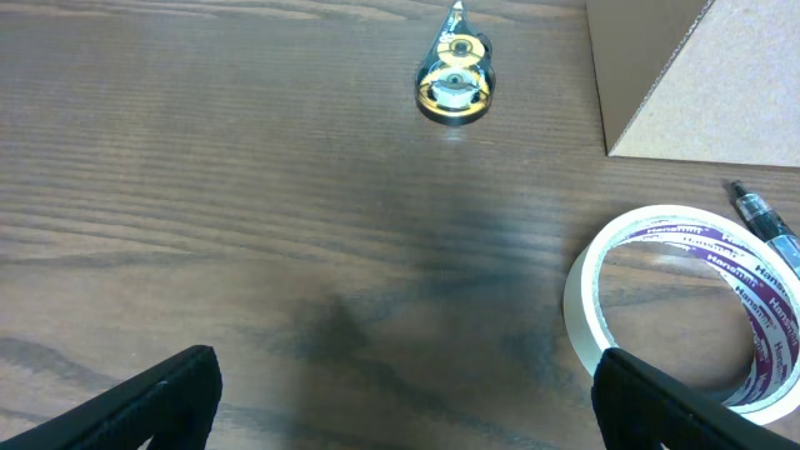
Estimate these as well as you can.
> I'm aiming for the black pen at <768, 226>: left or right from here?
Right.
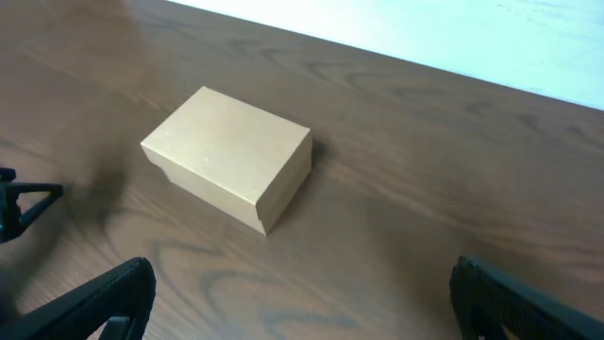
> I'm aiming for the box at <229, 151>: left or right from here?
Left.
